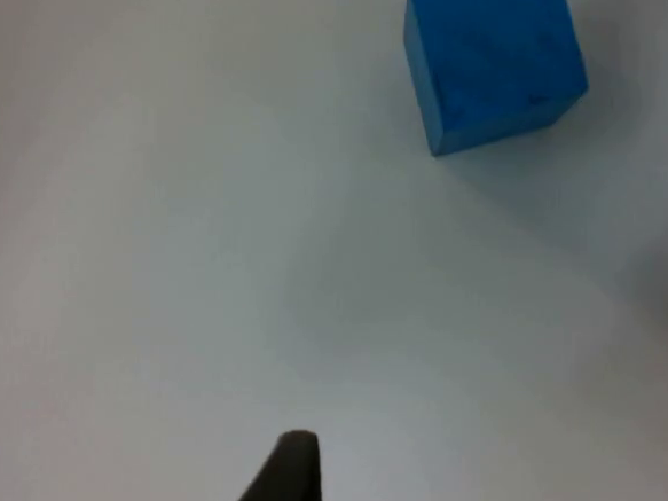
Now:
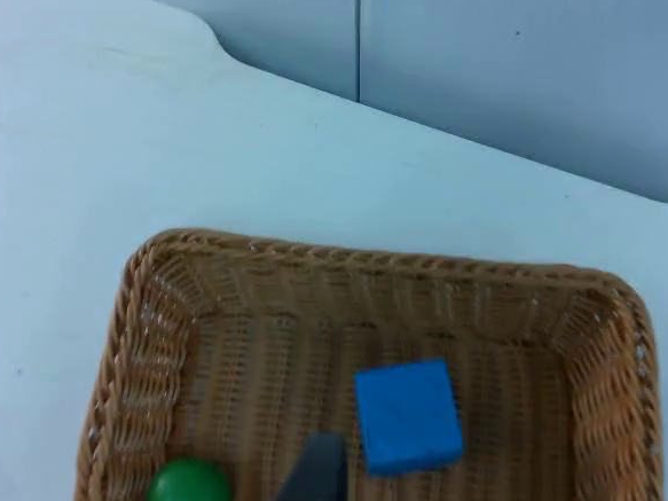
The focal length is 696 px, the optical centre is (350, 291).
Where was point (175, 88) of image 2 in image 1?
out of view
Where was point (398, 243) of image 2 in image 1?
out of view
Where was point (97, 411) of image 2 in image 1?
out of view
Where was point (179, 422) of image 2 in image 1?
out of view
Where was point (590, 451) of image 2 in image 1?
out of view
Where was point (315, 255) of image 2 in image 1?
out of view
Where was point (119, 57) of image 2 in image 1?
out of view
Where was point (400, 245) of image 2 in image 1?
out of view
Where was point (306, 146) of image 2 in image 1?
out of view
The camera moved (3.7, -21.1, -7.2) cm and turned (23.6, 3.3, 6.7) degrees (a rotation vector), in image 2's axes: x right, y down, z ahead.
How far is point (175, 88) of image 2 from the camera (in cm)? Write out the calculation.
In image 1: out of view, so can't triangulate
Estimated depth ~ 53.8 cm
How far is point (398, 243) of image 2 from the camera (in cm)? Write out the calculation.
In image 1: out of view, so can't triangulate
Estimated depth ~ 48.1 cm
